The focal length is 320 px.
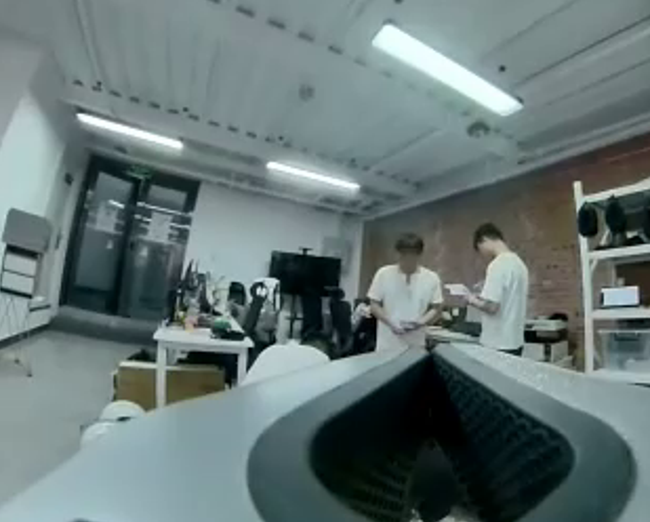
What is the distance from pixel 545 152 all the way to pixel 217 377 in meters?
3.64

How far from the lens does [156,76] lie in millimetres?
2945

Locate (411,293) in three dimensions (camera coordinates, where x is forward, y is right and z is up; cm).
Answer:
(211.3, 56.3, -23.1)

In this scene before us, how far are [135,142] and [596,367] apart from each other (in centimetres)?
579.4

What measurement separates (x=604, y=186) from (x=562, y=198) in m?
0.47

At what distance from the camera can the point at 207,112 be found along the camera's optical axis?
3579 millimetres

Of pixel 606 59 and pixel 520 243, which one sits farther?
pixel 520 243

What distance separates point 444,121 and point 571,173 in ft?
4.74

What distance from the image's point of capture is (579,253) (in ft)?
7.75

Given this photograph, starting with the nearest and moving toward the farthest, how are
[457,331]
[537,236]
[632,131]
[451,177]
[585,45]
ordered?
[585,45]
[632,131]
[537,236]
[457,331]
[451,177]

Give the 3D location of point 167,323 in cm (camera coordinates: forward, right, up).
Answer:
(235.9, -112.7, -45.9)

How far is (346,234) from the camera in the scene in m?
5.76

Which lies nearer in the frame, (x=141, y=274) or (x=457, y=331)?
(x=457, y=331)

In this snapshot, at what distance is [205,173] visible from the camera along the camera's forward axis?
4923 millimetres

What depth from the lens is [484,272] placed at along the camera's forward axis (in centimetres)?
346.6

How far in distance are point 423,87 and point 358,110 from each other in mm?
797

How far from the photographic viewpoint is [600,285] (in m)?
2.09

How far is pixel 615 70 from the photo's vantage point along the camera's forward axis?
4.919 ft

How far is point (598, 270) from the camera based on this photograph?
2.12 m

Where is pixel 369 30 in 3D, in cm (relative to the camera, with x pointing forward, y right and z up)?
(187.7, 22.1, 160.9)

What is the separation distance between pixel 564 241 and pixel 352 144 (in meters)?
2.74

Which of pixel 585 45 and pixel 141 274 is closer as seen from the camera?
pixel 585 45

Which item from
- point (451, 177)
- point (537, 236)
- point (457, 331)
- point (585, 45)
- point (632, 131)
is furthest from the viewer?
point (451, 177)
